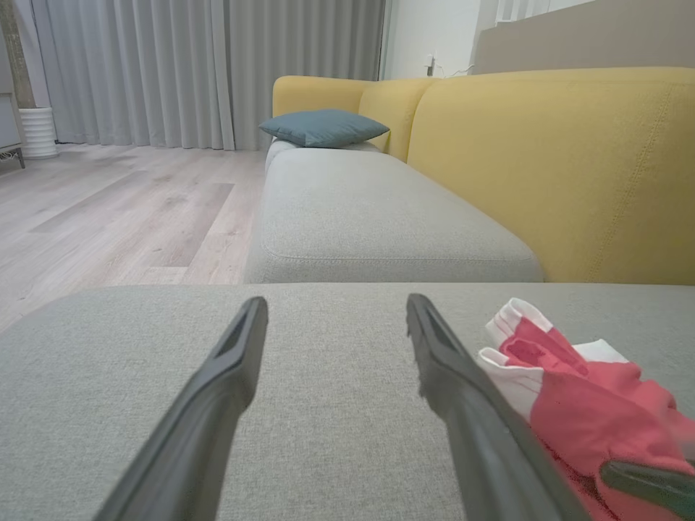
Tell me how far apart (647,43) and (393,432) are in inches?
44.40

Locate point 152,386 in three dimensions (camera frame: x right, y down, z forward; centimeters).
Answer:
(-15.0, 9.7, 26.0)

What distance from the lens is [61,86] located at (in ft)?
10.000

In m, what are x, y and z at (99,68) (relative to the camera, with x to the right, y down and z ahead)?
(-2.200, -1.713, 3.052)

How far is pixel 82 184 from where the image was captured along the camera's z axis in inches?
80.75

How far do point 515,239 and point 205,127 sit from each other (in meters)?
3.387

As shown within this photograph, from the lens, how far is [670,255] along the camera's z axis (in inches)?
24.52

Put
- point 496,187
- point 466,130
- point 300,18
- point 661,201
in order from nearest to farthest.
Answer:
1. point 661,201
2. point 496,187
3. point 466,130
4. point 300,18

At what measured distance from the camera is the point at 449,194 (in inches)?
39.54

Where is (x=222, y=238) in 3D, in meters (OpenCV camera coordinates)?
(-0.527, -0.093, 1.480)

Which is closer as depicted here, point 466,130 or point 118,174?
point 466,130

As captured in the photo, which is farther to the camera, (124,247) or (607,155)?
(124,247)

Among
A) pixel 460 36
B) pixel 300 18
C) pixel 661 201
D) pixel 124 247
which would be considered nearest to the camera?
pixel 661 201

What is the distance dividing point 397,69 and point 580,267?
104.06 inches

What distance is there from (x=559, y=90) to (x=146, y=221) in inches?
62.87

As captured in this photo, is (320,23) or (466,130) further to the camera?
(320,23)

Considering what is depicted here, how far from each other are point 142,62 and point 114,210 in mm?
2173

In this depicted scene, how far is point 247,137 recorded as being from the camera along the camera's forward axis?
3.511m

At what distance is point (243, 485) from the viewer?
0.197m

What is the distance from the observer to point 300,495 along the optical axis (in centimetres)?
19.5

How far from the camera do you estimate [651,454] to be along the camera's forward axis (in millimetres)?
146

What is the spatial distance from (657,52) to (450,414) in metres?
1.152

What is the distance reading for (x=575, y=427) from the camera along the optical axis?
6.36 inches
